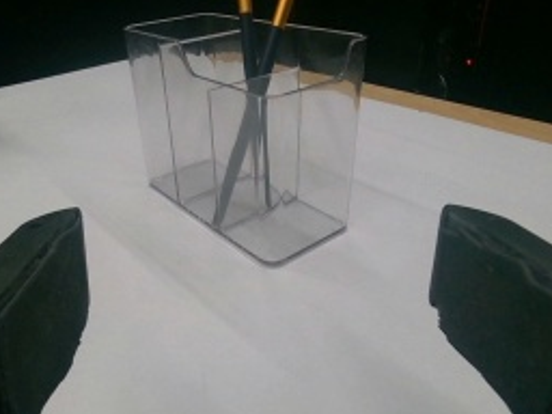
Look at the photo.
Depth ordering question: point (158, 9) in front of the brushes @ (253, 117) relative to the camera?
no
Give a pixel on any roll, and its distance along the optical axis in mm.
I'd need a view that shows the roll, and this one doesn't.
